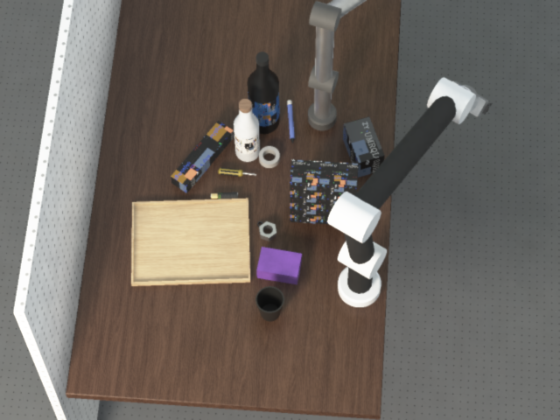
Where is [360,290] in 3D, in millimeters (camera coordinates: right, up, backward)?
(186, -186, -3682)

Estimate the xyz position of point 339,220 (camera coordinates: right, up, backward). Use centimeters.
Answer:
(12.2, -2.3, -327.4)

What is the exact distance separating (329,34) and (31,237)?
830 millimetres

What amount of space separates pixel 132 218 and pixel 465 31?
1.48 metres

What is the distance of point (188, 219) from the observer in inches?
150.65

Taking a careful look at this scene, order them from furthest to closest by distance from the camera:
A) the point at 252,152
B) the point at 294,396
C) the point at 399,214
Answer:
1. the point at 399,214
2. the point at 252,152
3. the point at 294,396

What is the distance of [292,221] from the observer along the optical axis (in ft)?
12.54

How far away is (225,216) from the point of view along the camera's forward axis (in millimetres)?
3829

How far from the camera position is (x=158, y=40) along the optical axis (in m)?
4.05

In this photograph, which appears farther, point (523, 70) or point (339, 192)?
point (523, 70)

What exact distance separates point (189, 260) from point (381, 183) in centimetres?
63.9

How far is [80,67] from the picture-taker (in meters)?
3.65

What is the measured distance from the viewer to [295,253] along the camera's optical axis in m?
3.74

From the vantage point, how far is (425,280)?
14.618ft

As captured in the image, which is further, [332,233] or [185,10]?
[185,10]

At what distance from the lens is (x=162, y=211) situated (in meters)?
3.84

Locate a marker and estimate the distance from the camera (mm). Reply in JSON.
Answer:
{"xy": [290, 121], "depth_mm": 3935}

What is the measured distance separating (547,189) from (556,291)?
322 millimetres
